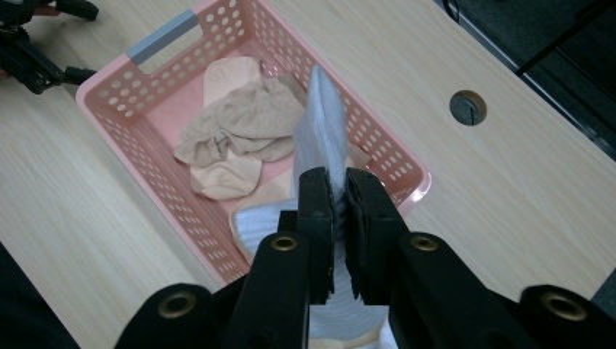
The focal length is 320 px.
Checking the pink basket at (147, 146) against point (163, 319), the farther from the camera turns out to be the pink basket at (147, 146).
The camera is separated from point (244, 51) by 40 cm.
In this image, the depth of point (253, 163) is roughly 37 cm.
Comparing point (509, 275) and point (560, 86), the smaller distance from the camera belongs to point (509, 275).
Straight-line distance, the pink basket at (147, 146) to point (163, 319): 36 cm.
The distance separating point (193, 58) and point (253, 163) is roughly 14 cm.
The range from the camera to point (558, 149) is 40 cm.
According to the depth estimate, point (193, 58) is 37 cm from the camera.
